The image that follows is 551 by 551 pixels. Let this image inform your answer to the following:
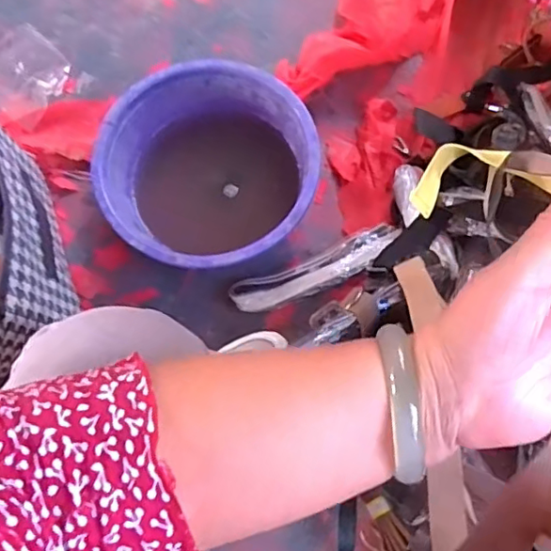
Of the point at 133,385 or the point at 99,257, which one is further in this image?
the point at 99,257

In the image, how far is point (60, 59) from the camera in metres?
0.991

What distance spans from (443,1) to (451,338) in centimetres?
86.9

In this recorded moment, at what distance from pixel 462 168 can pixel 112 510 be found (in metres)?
0.691

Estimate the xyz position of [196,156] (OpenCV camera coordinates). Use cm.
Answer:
(-10.6, -16.4, 85.5)

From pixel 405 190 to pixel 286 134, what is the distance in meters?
0.193

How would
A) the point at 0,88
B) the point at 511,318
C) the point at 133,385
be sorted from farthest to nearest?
the point at 0,88 → the point at 133,385 → the point at 511,318

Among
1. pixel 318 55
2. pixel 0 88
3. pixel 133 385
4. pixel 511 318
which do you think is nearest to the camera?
pixel 511 318

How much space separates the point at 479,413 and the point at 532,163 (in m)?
0.555

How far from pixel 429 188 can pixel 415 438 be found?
0.562 meters

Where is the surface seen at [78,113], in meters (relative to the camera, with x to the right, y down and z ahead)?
(-0.286, -0.238, 0.934)

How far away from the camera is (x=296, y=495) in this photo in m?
0.251

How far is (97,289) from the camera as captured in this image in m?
0.914

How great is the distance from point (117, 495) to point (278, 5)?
3.012ft

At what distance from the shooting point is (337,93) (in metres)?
0.944

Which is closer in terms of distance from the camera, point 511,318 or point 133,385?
point 511,318

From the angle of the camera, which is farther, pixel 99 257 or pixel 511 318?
pixel 99 257

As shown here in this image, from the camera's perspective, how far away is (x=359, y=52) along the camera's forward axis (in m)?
0.891

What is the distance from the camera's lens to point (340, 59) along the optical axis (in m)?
0.886

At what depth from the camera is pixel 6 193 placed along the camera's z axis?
2.375 ft

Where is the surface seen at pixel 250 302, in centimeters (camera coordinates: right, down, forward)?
(-2.9, 3.9, 79.7)

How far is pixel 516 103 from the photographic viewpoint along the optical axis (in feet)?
2.698

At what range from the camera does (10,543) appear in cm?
22.0
